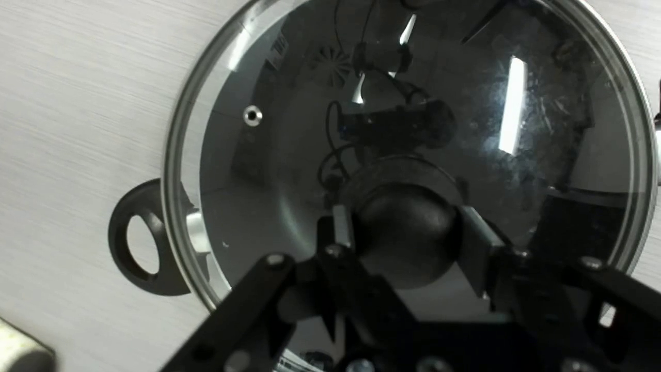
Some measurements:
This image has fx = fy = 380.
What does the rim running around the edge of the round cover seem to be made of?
It seems to be made of shiny metal, probably steel.
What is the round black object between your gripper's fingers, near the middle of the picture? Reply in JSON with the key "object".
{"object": "lid knob"}
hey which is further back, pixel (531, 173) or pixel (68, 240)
Pixel (68, 240).
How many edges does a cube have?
12 edges
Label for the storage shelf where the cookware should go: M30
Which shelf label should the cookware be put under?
M30
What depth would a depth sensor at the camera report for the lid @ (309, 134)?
8.3 inches.
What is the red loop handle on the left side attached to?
The loop handle on the left is black, not red, and it's attached to the side of a pot.
